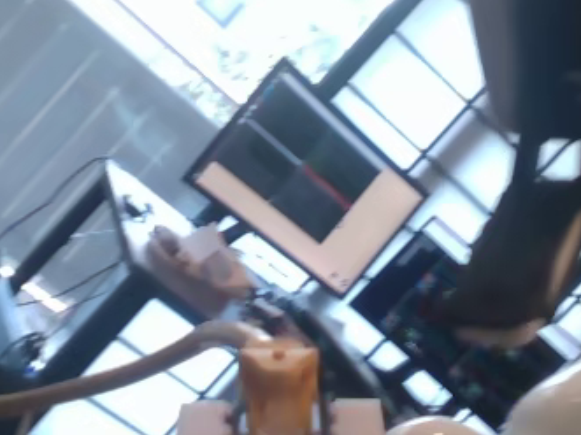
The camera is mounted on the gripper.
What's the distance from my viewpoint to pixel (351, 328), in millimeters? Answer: about 2287 millimeters
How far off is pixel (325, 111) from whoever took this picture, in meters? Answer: about 2.005 meters
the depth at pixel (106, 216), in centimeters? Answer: about 209.2 centimeters
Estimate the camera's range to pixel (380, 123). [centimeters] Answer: about 243.0 centimeters
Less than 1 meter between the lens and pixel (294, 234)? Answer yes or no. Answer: no
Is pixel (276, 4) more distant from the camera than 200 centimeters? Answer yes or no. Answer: yes
